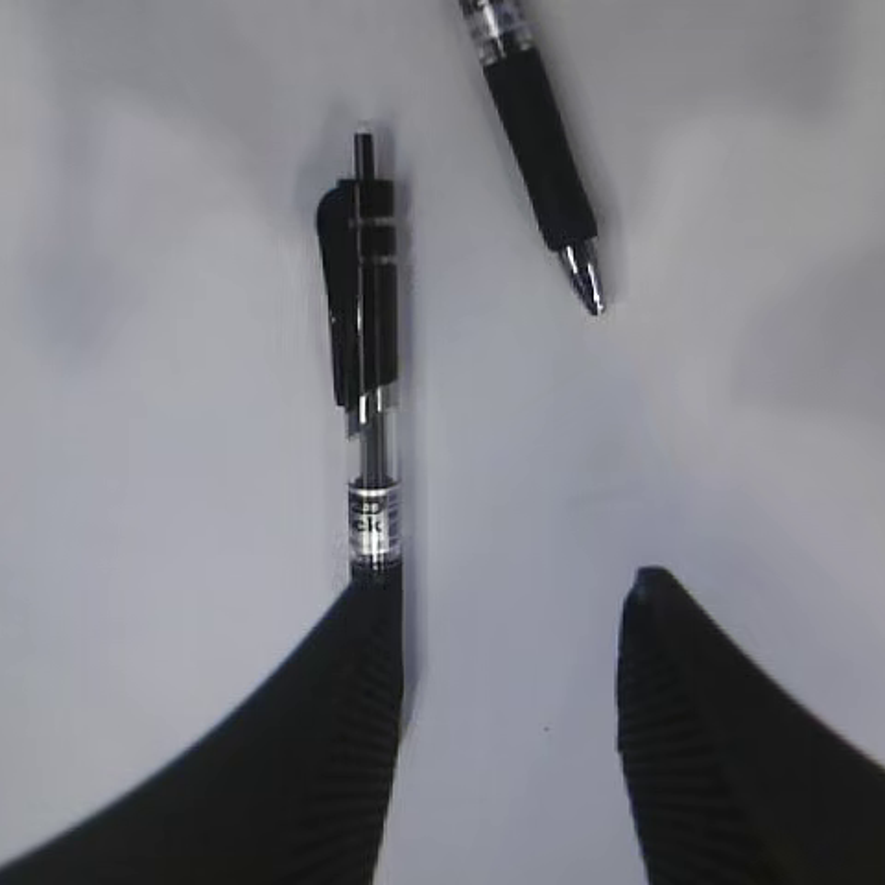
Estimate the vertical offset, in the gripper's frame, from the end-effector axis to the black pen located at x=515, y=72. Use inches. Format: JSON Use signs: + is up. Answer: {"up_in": 2.3}
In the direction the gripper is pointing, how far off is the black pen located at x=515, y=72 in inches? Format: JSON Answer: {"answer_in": 3.5}
